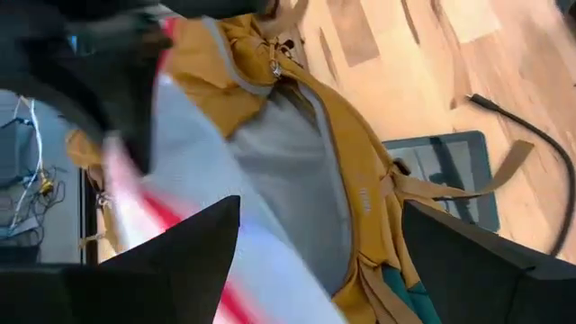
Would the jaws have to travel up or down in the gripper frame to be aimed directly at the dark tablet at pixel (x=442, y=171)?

down

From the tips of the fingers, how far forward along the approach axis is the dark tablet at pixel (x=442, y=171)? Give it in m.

approx. 0.203 meters

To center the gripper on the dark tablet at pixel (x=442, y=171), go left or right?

right

